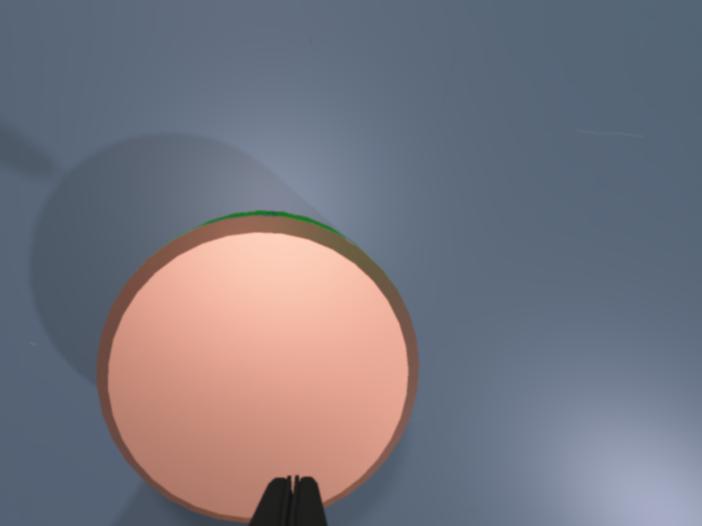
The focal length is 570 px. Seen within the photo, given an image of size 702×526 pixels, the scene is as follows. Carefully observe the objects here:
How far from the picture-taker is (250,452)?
0.150 meters

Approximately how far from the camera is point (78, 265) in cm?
17.2

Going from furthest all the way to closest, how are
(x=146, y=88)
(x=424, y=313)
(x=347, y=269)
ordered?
(x=424, y=313) > (x=146, y=88) > (x=347, y=269)

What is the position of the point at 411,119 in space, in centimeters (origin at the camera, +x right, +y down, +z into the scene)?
(1.9, -4.5, 17.8)

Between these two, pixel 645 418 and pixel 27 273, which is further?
pixel 645 418

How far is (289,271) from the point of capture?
14.5cm

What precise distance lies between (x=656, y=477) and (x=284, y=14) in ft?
0.670

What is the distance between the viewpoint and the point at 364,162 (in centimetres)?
17.8

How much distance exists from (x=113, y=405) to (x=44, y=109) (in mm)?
88

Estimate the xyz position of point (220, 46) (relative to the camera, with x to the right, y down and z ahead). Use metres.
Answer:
(-0.038, -0.064, 0.168)

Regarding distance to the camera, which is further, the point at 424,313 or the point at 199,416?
the point at 424,313

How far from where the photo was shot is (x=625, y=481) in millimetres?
206

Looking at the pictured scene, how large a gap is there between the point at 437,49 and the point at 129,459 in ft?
0.483

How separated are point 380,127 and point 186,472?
0.114 meters

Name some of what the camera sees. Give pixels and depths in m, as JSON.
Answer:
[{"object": "can", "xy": [256, 363], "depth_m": 0.147}]

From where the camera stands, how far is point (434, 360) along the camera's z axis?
0.190m

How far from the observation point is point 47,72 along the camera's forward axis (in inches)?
6.44

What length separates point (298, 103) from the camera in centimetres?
17.3
